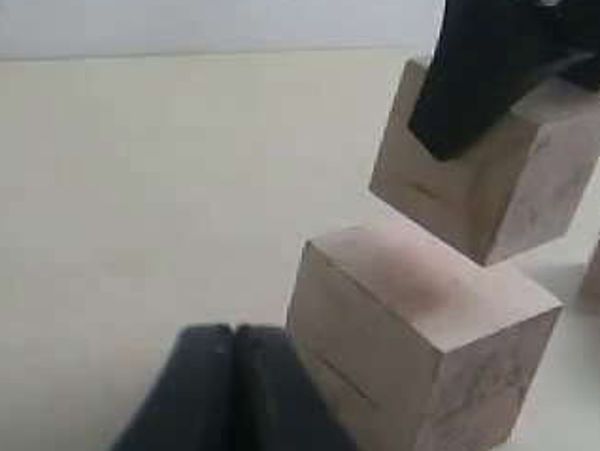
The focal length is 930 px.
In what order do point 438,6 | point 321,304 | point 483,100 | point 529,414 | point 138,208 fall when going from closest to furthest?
point 483,100 < point 321,304 < point 529,414 < point 138,208 < point 438,6

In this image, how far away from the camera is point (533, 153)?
0.340 metres

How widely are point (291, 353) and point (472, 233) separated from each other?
10.12 inches

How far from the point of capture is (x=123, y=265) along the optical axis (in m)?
0.501

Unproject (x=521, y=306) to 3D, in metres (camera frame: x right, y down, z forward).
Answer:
(0.091, 0.033, 0.395)

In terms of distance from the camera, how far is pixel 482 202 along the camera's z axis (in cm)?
35.0

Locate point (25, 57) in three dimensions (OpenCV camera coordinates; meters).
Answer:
(-0.219, -0.134, 0.721)

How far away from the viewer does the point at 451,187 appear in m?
0.356

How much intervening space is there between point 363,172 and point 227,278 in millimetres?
182

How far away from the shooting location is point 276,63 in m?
0.813

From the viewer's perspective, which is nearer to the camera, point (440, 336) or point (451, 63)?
point (451, 63)

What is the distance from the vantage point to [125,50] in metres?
0.762

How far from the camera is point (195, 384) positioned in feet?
0.324

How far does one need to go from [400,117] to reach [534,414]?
0.177 metres

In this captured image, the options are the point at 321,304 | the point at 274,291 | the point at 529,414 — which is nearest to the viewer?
the point at 321,304

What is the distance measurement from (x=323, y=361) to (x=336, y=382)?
0.034 ft

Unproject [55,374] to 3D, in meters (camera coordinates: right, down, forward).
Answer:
(-0.110, 0.067, 0.420)

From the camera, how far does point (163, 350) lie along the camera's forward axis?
1.471ft

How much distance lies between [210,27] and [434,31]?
25.3 centimetres

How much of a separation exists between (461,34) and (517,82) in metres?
0.026

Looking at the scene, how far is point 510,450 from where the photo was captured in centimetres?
43.6

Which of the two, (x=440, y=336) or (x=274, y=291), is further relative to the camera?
(x=274, y=291)

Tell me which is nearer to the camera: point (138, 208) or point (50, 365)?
point (50, 365)
